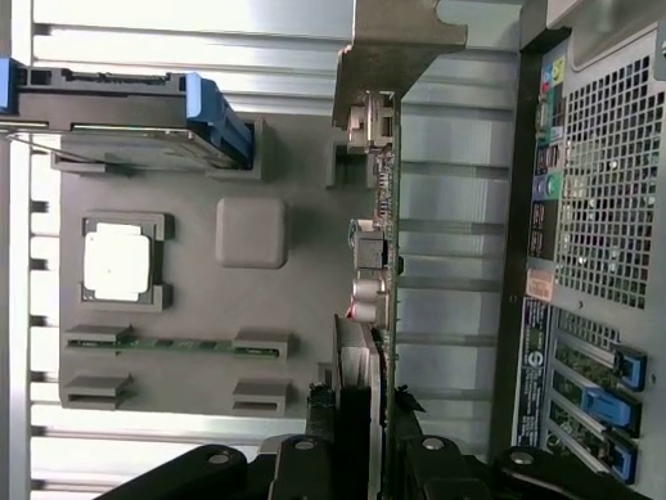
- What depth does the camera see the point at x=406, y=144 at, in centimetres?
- 34.8 cm
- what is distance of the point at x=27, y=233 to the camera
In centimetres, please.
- 34.8 cm
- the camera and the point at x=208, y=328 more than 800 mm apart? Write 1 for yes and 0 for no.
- 0
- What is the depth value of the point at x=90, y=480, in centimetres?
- 36.1 cm
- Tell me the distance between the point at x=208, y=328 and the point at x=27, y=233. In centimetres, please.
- 14.2 cm
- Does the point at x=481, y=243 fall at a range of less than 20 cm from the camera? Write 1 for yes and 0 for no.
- 0
